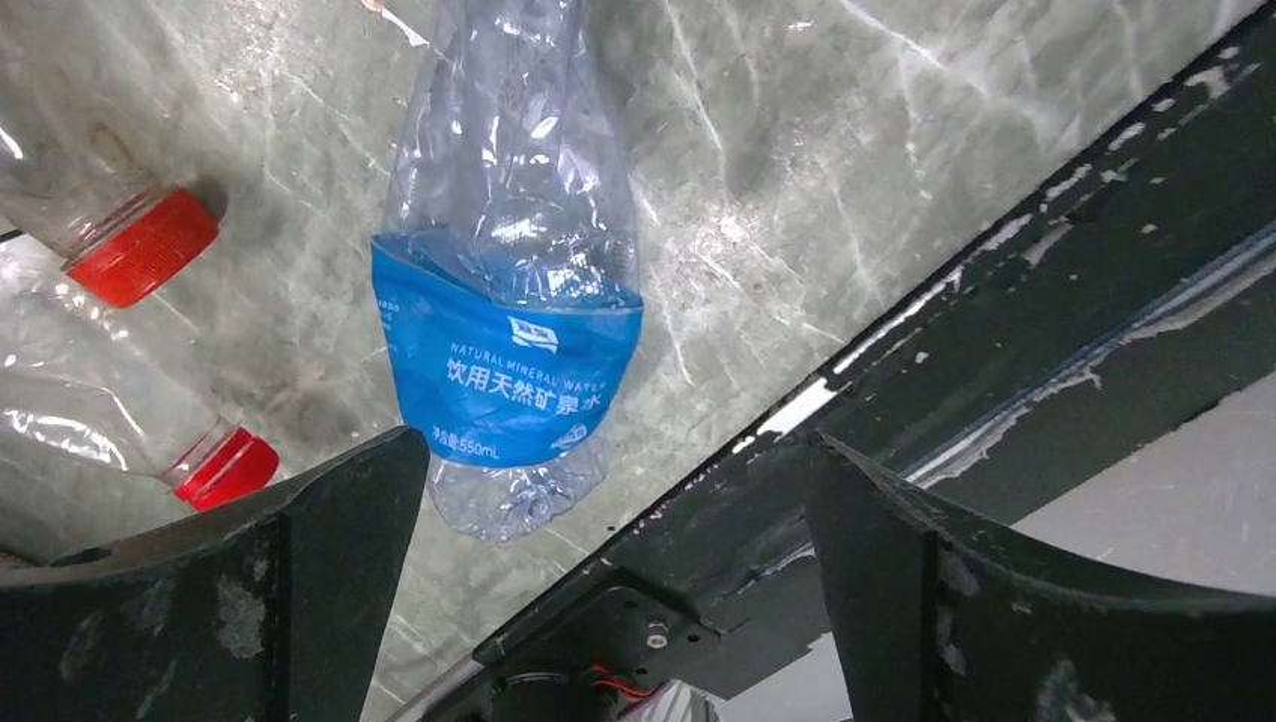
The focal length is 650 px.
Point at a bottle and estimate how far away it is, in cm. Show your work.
Pixel: (507, 239)
Edge pixels: (373, 277), (637, 259)
Apparent span = sqrt((637 - 373)^2 + (277 - 259)^2) = 265 px
Actual span: about 8.3 cm
Depth = focal length * actual span / apparent span = 650 * 8.3 / 265 = 20.4 cm
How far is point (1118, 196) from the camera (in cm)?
19.8
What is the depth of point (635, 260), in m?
0.218
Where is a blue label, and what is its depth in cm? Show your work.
Pixel: (507, 372)
Edge pixels: (388, 341), (615, 393)
Apparent span = sqrt((615 - 388)^2 + (393 - 341)^2) = 233 px
Actual span: about 6.9 cm
Depth = focal length * actual span / apparent span = 650 * 6.9 / 233 = 19.2 cm
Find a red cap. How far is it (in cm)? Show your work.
Pixel: (148, 251)
Edge pixels: (93, 292), (204, 210)
Apparent span = sqrt((204 - 93)^2 + (292 - 210)^2) = 138 px
Actual span: about 3.9 cm
Depth = focal length * actual span / apparent span = 650 * 3.9 / 138 = 18.4 cm
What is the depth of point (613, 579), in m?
0.308
